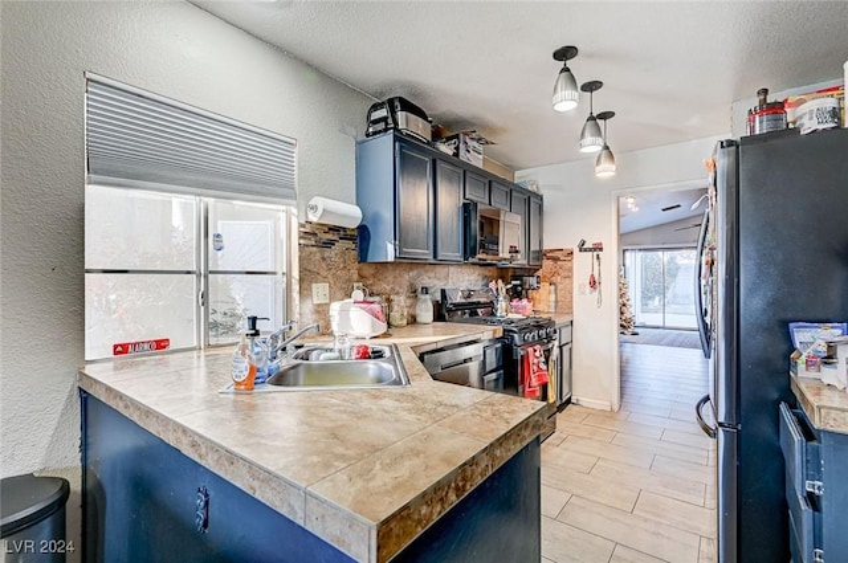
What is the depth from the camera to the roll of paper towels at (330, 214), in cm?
229.5
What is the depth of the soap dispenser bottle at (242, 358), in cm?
124.6
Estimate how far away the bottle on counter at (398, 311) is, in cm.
290.9
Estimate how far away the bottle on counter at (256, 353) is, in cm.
135.2
